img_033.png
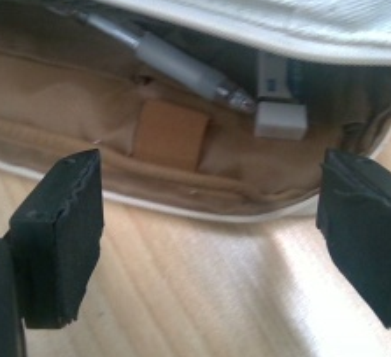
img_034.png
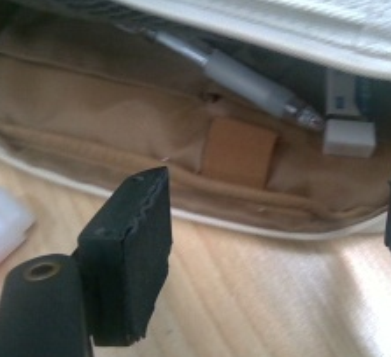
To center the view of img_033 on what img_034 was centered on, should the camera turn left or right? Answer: left
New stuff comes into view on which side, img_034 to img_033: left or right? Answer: right
